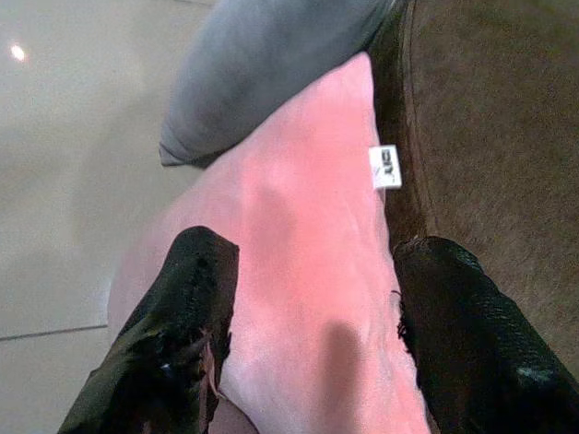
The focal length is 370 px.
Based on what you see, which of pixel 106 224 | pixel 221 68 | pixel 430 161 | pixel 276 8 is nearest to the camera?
pixel 430 161

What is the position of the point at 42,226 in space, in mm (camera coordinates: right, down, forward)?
(-316, 12, 477)

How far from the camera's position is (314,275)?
176 millimetres

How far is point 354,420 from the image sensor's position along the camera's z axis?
0.148m

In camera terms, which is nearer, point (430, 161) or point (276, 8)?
point (430, 161)

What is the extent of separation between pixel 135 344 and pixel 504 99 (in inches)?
8.90

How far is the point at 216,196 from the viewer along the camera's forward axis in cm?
24.2

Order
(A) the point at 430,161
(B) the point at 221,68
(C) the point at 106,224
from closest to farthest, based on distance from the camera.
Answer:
(A) the point at 430,161
(B) the point at 221,68
(C) the point at 106,224

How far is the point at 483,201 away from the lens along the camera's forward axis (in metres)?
0.189

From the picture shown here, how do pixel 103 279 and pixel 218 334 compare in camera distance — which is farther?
pixel 103 279

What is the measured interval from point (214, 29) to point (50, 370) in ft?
1.399

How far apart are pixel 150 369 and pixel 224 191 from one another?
0.606 feet

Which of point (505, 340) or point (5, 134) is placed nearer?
point (505, 340)

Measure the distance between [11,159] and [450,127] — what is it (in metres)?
0.541

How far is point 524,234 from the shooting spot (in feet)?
0.591

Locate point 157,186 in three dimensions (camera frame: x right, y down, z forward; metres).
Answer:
(-0.190, -0.043, 0.536)

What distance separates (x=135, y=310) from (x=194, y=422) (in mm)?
22

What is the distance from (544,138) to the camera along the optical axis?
7.77 inches

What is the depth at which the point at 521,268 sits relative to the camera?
17.6cm

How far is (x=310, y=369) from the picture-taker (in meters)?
0.155

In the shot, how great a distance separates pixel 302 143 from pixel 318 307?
3.87 inches

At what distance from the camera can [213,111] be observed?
437 millimetres

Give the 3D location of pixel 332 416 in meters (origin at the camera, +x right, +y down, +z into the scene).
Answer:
(0.017, 0.079, 0.148)
